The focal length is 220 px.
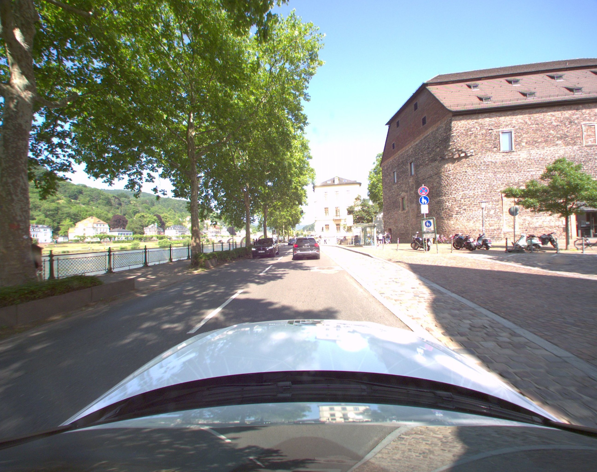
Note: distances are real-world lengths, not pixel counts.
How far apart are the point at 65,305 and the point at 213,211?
800 inches

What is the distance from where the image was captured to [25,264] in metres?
5.27

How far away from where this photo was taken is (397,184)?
118ft

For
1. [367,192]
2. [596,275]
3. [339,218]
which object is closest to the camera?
[596,275]

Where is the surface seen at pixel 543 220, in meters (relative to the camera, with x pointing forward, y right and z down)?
(23.03, 24.82, -1.42)

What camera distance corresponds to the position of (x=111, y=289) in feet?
21.8

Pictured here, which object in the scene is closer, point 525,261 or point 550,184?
point 525,261

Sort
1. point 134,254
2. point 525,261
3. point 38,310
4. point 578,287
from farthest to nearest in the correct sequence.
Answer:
point 134,254, point 525,261, point 578,287, point 38,310

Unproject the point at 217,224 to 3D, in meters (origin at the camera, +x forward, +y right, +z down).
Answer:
(27.61, -10.51, -1.25)

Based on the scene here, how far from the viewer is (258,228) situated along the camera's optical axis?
63.9m

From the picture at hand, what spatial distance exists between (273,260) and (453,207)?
71.3ft

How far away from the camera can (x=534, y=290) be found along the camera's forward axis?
202 inches

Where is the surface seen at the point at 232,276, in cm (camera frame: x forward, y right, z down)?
(940, -295, 174)

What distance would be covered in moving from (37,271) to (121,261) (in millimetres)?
7218

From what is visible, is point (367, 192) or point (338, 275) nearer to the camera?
point (338, 275)

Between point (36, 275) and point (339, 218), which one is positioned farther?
point (339, 218)

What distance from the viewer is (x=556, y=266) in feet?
26.8

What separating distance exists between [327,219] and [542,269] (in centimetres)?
4756

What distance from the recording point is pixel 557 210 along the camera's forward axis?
49.4 ft

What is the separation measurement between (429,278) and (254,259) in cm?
1315

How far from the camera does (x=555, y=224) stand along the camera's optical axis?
22873 millimetres

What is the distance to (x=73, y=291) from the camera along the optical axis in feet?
18.5

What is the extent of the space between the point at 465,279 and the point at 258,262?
456 inches
